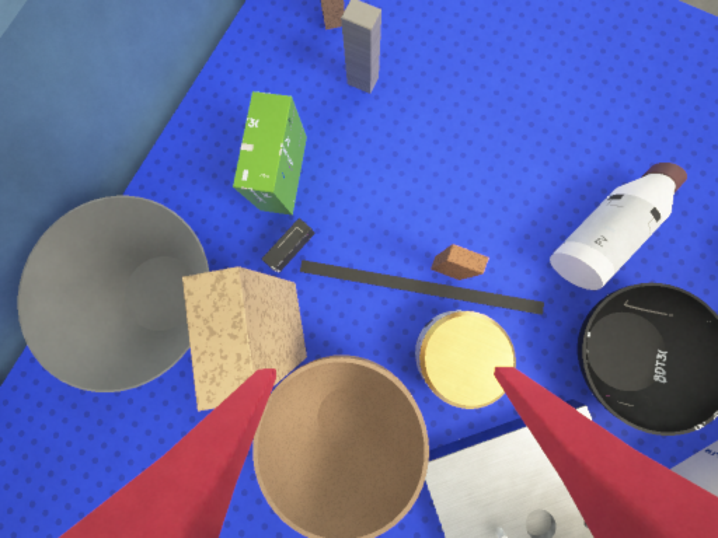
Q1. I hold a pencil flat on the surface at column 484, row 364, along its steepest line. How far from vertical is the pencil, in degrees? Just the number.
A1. 90

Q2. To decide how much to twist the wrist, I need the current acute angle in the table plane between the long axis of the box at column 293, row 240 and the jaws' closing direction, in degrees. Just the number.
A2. 48

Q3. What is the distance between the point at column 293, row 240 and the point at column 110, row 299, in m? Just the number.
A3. 0.20

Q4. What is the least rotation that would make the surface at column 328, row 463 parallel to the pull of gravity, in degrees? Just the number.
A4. 51

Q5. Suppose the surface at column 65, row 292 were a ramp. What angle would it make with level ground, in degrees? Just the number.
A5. 55

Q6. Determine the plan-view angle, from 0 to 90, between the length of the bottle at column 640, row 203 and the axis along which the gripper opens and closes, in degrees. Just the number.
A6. 44

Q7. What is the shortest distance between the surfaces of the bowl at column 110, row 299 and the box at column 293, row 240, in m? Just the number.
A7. 0.05

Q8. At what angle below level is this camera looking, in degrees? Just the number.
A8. 83

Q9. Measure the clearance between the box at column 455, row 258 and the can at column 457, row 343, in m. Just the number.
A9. 0.03

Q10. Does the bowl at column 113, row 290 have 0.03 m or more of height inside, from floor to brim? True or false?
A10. True

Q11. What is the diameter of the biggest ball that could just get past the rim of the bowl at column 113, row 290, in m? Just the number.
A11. 0.16

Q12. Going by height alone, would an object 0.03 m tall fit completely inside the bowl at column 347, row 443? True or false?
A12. True

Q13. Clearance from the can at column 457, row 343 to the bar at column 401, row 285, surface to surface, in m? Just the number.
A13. 0.01

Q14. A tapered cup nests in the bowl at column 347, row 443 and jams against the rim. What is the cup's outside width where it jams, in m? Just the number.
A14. 0.13

